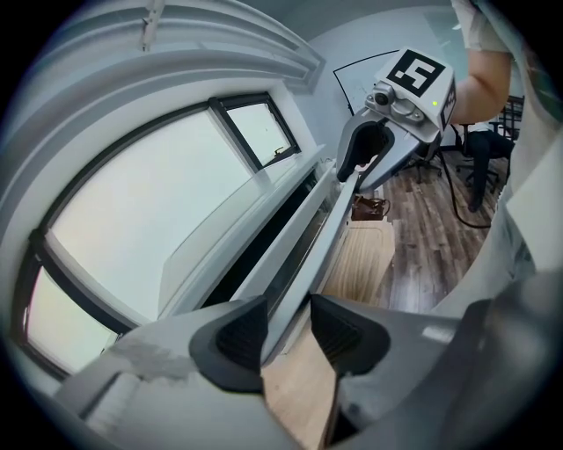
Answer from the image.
> What's the z-distance of the bar located at (318, 257) from the camera?
Roughly 10.6 cm from the viewpoint.
> Estimate the camera's range to the spot at (288, 152).
Approximately 161.1 cm.
> Of the spot at (396, 238) and the spot at (298, 226), which one is farther from the camera?
The spot at (396, 238) lies farther out.
